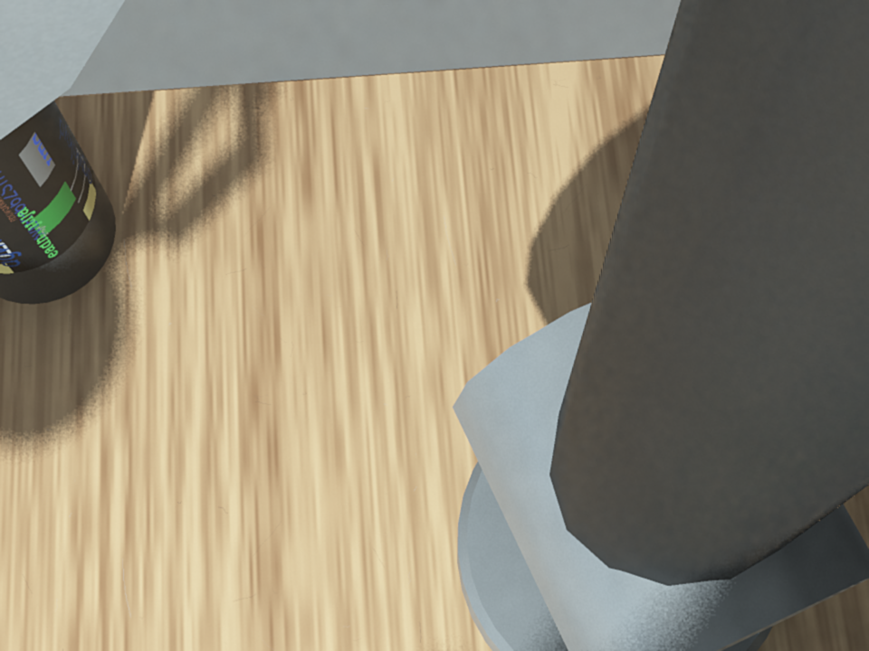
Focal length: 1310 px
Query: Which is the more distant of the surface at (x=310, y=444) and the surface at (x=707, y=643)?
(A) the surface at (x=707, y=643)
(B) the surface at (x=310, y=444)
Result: (B)
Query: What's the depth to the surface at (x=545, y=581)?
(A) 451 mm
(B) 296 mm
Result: (A)
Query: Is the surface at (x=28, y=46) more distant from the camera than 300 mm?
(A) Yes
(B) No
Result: (B)
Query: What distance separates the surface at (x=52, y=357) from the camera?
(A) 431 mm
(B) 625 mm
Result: (B)
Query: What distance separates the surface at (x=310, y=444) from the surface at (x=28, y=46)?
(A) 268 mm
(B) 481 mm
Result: (B)
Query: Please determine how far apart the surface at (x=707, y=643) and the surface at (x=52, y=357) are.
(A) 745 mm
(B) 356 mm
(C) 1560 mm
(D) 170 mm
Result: (B)
